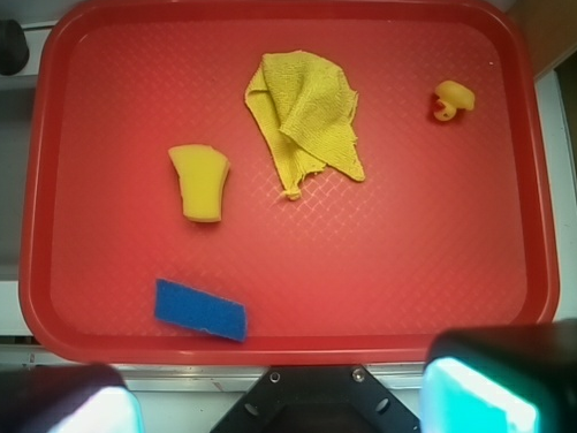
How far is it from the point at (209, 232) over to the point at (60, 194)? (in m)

0.122 m

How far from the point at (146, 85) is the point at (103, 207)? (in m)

0.105 m

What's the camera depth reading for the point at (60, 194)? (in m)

0.291 m

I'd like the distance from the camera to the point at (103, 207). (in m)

0.290 m

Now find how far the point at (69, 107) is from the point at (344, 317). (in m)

0.276 m

